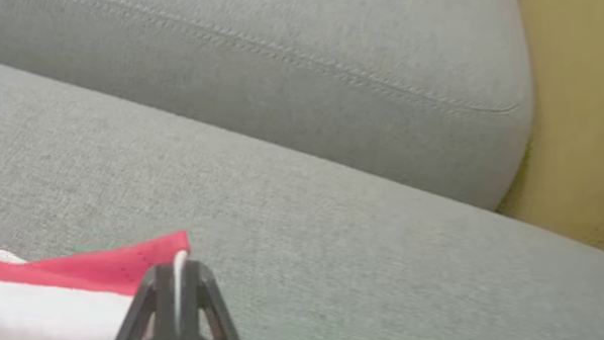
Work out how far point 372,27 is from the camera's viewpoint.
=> Around 45.0 cm.
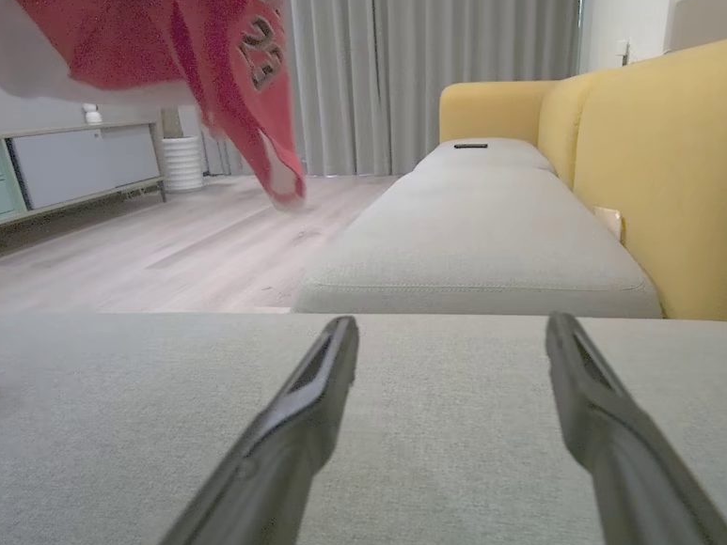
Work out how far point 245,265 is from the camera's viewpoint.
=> Around 193.7 cm.
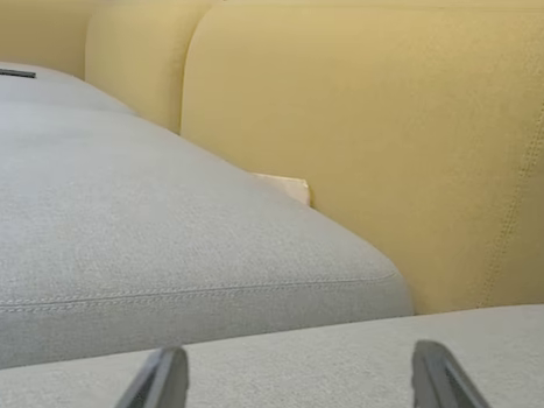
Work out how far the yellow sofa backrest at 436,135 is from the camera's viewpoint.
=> Around 75.3 cm.
